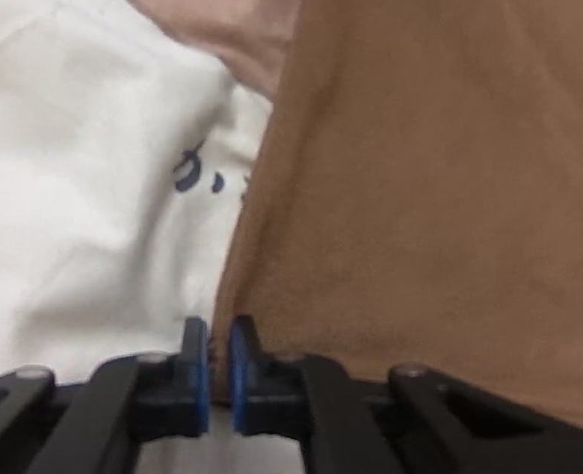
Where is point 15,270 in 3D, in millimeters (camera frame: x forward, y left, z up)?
(137, 74, -10)

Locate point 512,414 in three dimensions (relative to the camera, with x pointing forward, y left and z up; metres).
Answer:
(0.083, -0.037, -0.029)

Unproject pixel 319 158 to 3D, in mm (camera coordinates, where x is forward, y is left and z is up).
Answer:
(186, -10, 26)

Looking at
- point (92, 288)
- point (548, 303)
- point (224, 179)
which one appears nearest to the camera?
point (92, 288)

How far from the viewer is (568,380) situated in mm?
210

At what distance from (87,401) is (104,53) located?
4.47 inches

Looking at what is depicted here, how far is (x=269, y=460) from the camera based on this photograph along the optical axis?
159 millimetres

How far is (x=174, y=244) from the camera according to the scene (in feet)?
0.547

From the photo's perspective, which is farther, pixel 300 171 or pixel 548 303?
pixel 548 303

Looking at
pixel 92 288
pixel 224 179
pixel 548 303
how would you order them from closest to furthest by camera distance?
pixel 92 288 < pixel 224 179 < pixel 548 303

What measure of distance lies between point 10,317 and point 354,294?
10.6 cm

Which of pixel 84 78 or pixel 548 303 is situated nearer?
pixel 84 78

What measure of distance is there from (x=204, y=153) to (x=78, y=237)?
51 mm

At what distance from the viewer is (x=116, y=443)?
2.87 inches

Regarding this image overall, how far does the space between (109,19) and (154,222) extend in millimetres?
69

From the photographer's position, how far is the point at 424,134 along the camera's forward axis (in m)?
0.204

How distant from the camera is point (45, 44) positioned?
0.149 meters

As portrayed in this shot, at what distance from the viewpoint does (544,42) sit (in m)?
0.245

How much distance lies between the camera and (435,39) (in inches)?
8.45

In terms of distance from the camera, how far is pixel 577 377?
0.212 m

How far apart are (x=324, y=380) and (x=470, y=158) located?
0.466 feet

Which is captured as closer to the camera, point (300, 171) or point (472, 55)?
point (300, 171)

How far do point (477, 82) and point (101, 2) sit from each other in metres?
0.154
